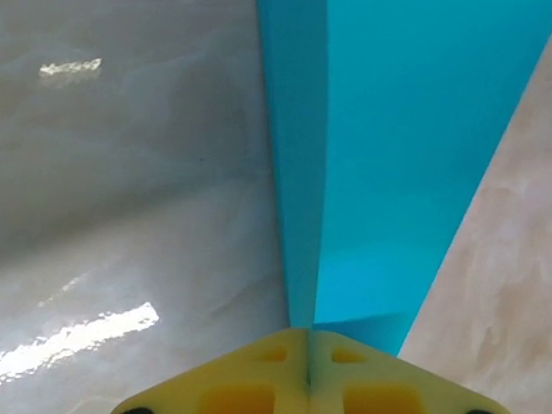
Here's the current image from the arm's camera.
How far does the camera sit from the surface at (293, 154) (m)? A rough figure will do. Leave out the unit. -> 0.12
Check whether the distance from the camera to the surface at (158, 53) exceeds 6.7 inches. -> No
